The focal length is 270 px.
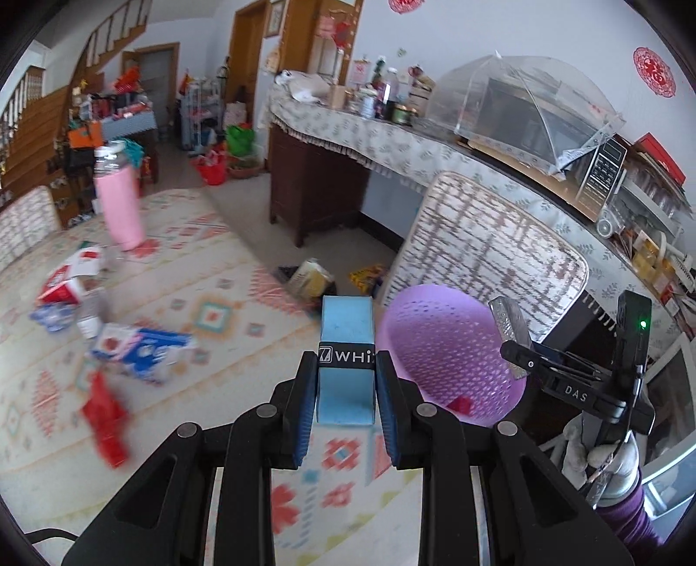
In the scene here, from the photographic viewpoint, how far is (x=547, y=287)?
0.440 m

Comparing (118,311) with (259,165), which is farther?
(259,165)

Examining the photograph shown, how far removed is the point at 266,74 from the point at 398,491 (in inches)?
120.95

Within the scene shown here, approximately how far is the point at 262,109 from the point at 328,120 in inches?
25.00

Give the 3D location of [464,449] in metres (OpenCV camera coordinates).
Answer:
(0.032, 0.044, 0.059)

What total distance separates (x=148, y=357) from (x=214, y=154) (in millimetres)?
2644

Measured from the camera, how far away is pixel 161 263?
1.123 ft

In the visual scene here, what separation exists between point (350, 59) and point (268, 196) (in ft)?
4.392

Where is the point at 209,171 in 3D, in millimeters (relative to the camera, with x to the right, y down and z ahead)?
(-1310, -1124, 2130)

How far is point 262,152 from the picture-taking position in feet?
8.310

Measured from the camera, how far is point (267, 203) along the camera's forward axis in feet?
6.769

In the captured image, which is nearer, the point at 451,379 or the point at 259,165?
the point at 451,379

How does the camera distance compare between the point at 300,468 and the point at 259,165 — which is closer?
the point at 300,468

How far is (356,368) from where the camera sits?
11.5 cm

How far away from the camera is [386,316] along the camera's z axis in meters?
0.303

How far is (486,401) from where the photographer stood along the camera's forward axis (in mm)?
337

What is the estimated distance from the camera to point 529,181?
65.2cm

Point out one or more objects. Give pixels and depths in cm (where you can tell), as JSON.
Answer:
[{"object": "patterned cushion", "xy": [487, 248], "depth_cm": 51.0}, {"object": "light blue box", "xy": [346, 322], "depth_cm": 13.1}, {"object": "cloth-covered counter", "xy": [392, 139], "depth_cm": 88.4}, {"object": "red-and-white carton", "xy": [70, 279]}, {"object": "purple mesh basket", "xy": [453, 362]}, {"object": "blue-and-white package", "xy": [139, 348], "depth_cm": 20.7}]
